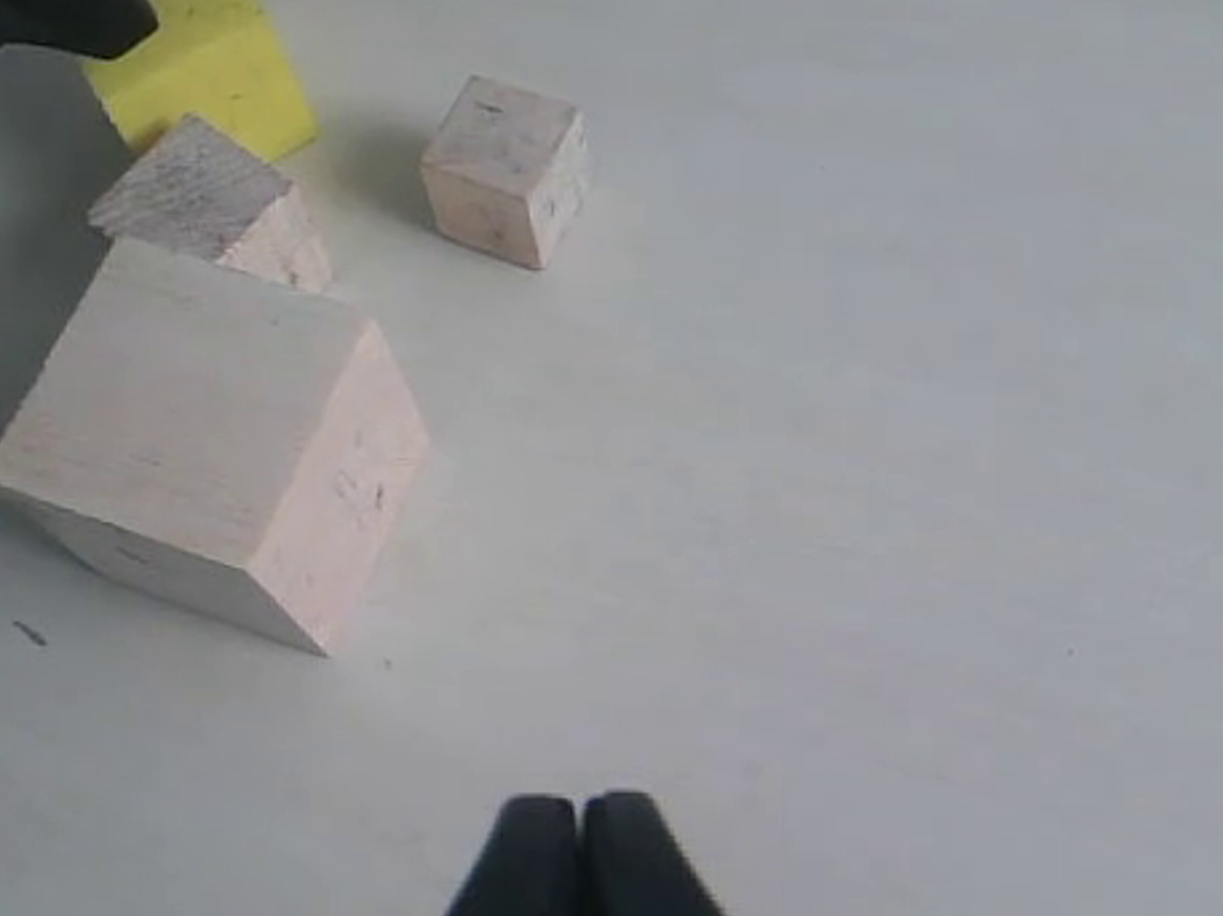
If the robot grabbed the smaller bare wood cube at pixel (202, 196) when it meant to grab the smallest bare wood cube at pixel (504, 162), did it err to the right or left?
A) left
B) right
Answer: A
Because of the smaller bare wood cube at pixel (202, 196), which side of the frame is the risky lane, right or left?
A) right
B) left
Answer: B
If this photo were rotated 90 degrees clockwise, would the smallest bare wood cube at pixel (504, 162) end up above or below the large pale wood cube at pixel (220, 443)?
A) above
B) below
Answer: B
